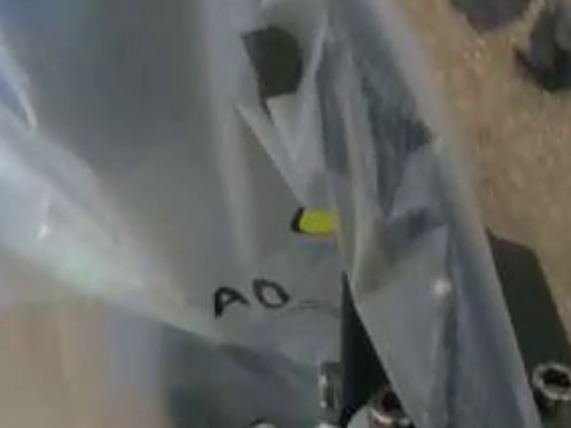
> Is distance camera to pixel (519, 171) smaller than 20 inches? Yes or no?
yes
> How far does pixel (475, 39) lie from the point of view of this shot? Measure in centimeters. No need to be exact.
36
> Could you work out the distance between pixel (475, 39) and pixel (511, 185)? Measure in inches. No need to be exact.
3
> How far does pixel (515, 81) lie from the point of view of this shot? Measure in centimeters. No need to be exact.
34
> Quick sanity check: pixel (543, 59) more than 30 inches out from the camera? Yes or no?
no
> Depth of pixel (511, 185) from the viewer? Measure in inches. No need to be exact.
13
